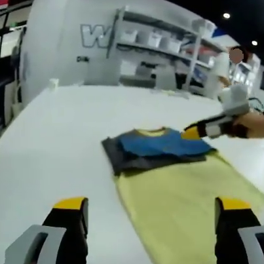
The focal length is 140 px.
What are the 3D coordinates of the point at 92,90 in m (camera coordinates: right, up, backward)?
(-0.272, 0.274, -0.881)

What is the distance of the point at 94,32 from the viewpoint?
6.784 ft

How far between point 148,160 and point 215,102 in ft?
4.374

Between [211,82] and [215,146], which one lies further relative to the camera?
[211,82]

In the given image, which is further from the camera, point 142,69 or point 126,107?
point 142,69

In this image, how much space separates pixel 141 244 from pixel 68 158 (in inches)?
10.22

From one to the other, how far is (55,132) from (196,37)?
3.028 m

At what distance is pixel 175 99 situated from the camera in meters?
0.976

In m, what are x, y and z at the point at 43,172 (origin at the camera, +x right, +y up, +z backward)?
(-0.212, -0.090, -0.270)

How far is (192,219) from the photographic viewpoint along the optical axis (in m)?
0.214

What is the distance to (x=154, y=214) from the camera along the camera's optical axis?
223 mm

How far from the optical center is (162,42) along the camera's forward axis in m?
2.130

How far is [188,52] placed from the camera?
2721 mm

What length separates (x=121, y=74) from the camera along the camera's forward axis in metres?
2.155

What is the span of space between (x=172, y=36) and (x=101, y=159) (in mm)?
3279

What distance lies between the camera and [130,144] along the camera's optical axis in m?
0.391

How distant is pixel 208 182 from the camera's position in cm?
30.2

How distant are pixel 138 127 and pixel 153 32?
2.840m

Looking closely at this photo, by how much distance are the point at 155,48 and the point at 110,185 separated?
2318mm

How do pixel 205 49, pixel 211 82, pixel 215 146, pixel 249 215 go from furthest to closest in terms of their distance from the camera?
pixel 205 49 → pixel 211 82 → pixel 215 146 → pixel 249 215

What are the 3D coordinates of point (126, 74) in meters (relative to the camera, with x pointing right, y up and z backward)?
(-0.109, 0.961, -2.225)

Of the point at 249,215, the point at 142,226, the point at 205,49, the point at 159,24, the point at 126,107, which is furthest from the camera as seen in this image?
the point at 205,49

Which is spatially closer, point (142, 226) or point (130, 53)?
point (142, 226)
